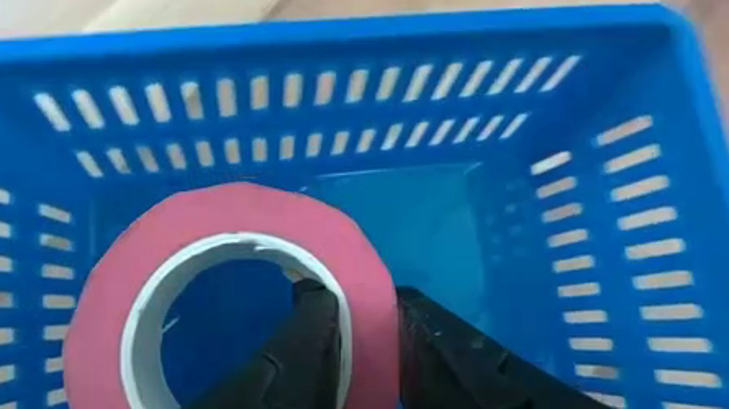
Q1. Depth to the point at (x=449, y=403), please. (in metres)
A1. ~0.072 metres.

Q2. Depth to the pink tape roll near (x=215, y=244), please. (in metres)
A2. ~0.104 metres.

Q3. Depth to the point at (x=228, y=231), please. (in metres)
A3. ~0.105 metres.

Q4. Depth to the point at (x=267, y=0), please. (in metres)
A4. ~0.209 metres.

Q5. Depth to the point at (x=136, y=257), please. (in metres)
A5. ~0.104 metres.

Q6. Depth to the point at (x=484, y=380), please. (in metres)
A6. ~0.068 metres.

